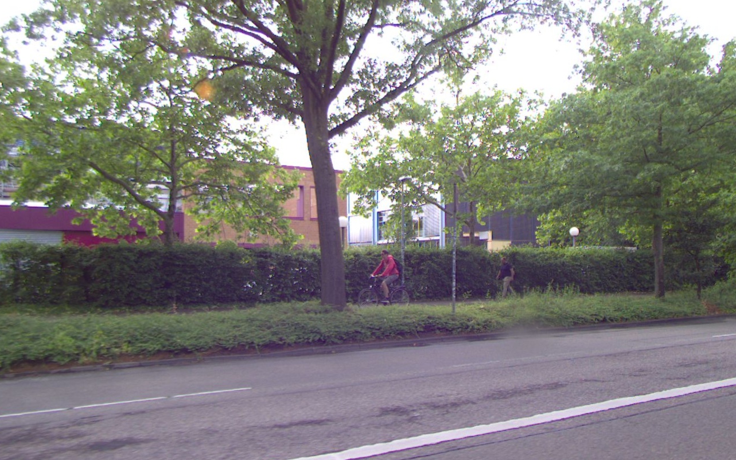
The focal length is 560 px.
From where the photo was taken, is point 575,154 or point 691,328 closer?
point 691,328

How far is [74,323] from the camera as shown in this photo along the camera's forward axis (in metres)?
9.49

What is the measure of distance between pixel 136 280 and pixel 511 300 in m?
11.3

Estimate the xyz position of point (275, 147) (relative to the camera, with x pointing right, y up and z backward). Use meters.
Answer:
(-3.77, 3.23, -23.27)

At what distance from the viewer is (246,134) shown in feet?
76.2

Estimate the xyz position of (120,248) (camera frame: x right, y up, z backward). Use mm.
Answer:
(-7599, -549, -17452)

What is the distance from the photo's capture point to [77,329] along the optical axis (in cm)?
928

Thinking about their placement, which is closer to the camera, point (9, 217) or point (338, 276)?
point (338, 276)

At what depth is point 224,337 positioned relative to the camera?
991cm

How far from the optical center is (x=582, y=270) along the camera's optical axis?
2751cm

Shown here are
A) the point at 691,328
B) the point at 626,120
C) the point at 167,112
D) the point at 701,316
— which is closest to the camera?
the point at 691,328

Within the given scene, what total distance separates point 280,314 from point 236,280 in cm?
858

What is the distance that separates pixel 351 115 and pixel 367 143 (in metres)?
11.7

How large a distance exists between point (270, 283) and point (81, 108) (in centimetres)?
787

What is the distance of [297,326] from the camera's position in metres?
10.8

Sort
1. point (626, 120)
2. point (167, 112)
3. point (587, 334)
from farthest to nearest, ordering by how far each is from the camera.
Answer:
point (167, 112) > point (626, 120) > point (587, 334)

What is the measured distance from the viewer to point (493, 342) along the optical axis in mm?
10249

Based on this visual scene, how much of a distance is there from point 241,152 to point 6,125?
1123 cm

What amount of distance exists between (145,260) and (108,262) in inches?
61.6

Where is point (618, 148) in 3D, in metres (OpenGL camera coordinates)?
(7.87, 2.45, -17.78)

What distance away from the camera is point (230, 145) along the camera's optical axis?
877 inches

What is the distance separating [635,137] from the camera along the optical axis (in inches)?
681

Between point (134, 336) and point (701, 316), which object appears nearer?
point (134, 336)
